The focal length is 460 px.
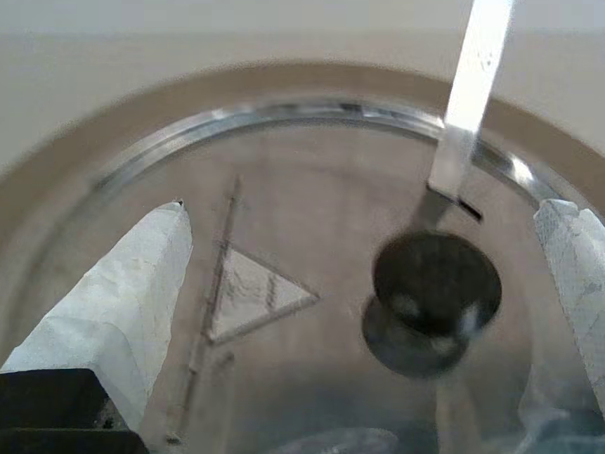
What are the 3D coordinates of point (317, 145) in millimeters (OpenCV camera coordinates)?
(8, -40, 228)

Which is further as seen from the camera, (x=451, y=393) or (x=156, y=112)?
(x=156, y=112)

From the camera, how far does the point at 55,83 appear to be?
0.258 m

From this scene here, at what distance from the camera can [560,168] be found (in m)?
0.216

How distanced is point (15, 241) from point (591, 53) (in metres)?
0.338

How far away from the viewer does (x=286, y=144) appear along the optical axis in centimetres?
22.7

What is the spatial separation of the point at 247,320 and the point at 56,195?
102 millimetres

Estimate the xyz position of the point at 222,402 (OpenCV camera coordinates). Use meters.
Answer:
(-0.025, 0.056, 0.145)

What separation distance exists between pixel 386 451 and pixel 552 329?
7.9cm

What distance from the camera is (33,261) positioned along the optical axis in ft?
0.582

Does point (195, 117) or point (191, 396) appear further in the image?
point (195, 117)

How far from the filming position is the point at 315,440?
0.137m

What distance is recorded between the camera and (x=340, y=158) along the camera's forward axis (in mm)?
222

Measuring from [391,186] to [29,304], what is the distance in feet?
0.503

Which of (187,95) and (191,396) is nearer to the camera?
(191,396)

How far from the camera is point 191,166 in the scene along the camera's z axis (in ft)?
0.711

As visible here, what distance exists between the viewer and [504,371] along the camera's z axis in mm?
155

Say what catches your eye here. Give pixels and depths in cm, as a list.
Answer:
- black knob [433, 299]: 14.6 cm
